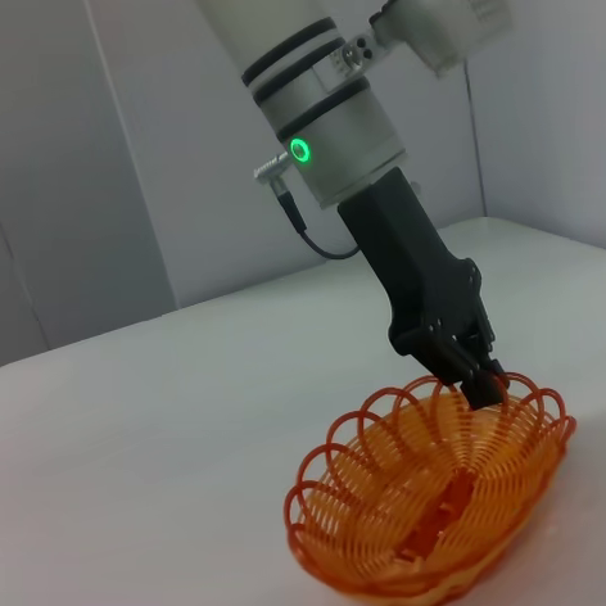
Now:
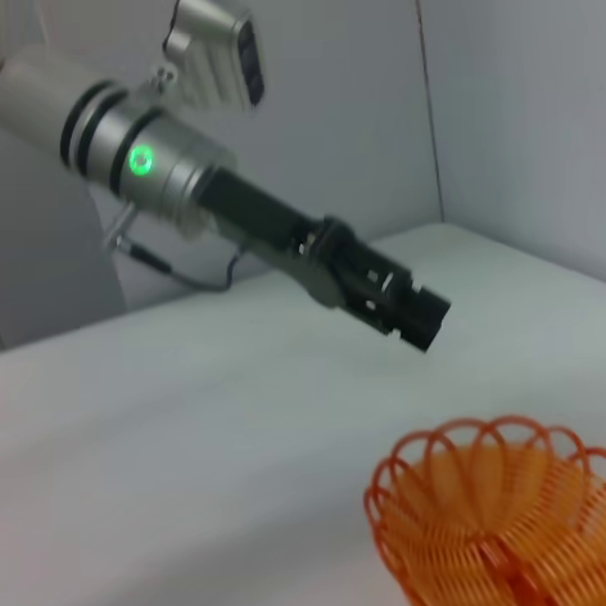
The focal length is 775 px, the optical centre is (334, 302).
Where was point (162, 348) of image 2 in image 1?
[211, 340]
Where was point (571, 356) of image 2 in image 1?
out of view
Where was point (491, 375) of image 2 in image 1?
[545, 357]
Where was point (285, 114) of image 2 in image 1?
hidden
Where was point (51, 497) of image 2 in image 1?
[114, 478]
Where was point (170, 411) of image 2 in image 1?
[224, 397]
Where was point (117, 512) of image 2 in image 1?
[180, 491]
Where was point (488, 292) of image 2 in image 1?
[536, 279]
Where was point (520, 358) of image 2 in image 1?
[574, 340]
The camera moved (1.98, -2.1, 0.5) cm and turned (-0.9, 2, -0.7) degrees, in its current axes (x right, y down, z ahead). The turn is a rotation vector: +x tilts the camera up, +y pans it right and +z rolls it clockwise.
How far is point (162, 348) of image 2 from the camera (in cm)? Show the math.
Same point in image 1: (211, 340)
Lens distortion: small
With the camera's turn undone = (211, 340) rotated by (0.9, -2, 0.7) degrees = (183, 326)
Parallax in y = 326 - 348 = -22 px
Pixels from centre = 326 - 302 = 24 px
Depth = (focal length * move down - pixels from centre * move ahead) / parallax = (775 * (-2.1) - 24 * 0.5) / (-22) = (-1627.5 - 12) / (-22) = -1639.5 / (-22) = 74.5 cm
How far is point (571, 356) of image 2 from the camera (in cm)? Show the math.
Same point in image 1: out of view, so can't triangulate
Estimated depth ≈ 58.4 cm
